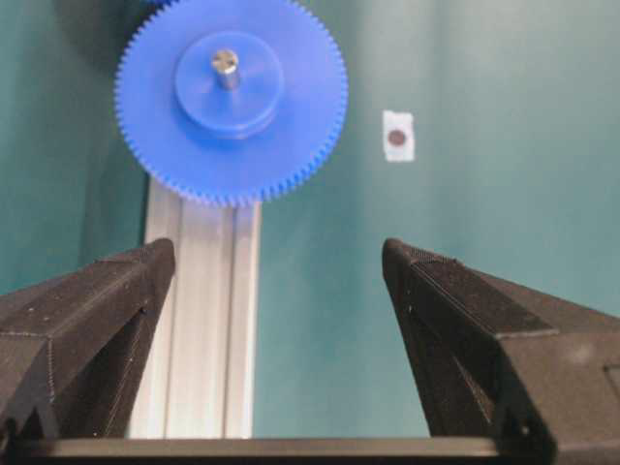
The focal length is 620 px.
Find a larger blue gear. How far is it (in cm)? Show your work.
Location: (242, 145)
Edge pixels: (116, 103), (346, 103)
Size in the image = 346 - 116 = 230 px
Physical size ≈ 11.7 cm
Distance from the camera = focal length * physical size / size in the image = 620 * 11.7 / 230 = 31.5 cm
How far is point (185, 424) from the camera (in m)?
0.324
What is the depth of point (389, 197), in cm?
35.4
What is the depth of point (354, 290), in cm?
34.1
